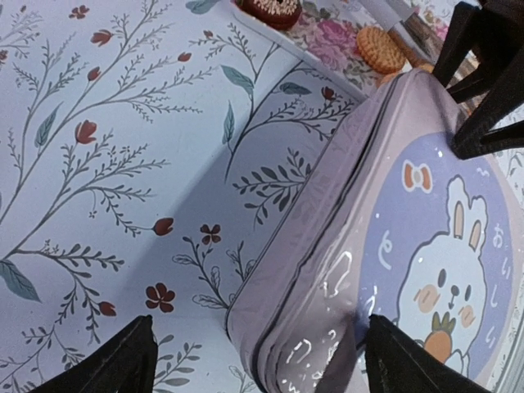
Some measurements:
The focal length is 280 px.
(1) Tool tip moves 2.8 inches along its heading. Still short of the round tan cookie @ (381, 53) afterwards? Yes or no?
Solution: Yes.
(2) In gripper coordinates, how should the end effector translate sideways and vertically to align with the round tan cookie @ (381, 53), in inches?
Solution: 3.9 right, 4.2 up
